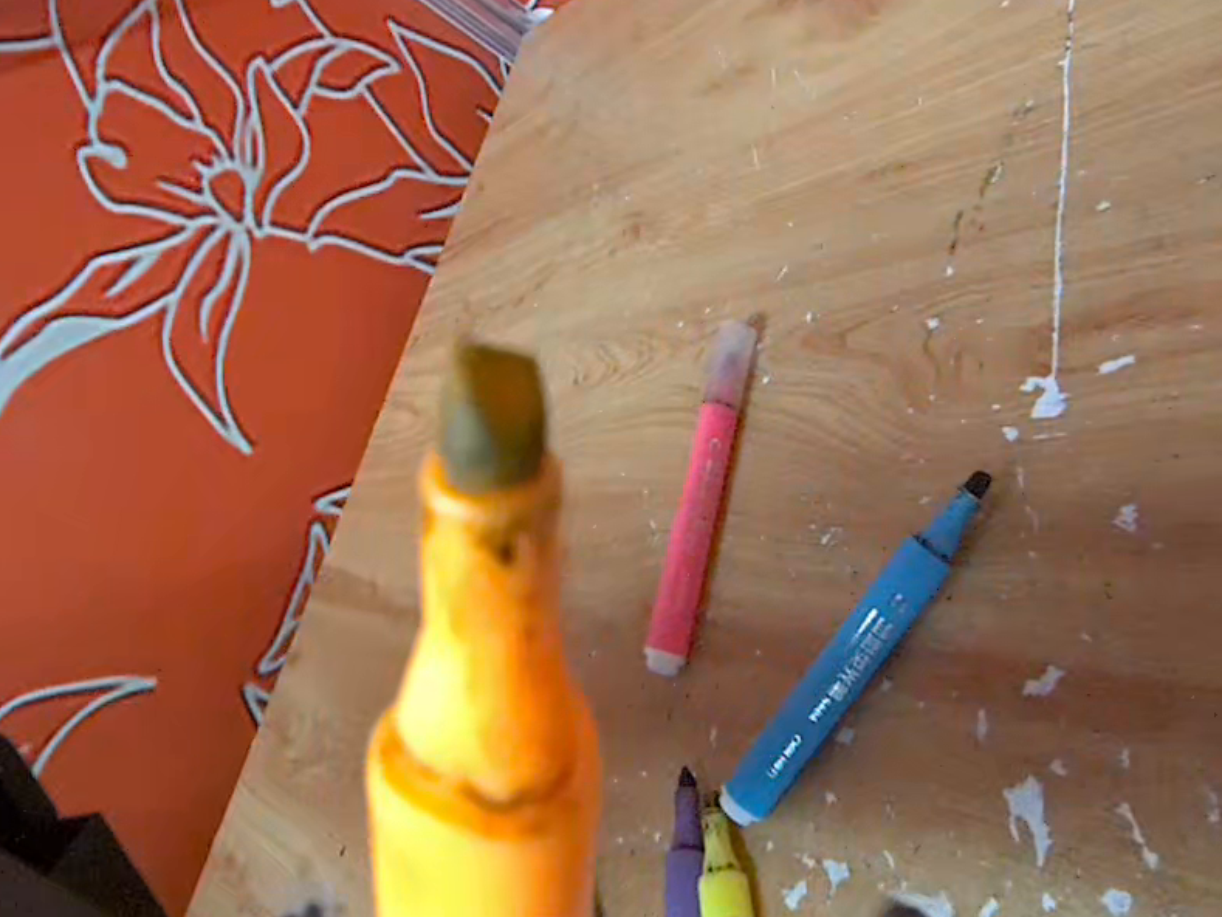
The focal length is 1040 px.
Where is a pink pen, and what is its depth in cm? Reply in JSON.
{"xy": [669, 640], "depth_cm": 37.8}
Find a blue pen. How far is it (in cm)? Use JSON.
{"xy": [917, 569], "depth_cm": 29.9}
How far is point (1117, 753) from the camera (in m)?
0.24
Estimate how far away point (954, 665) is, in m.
0.29
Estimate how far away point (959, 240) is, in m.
0.36
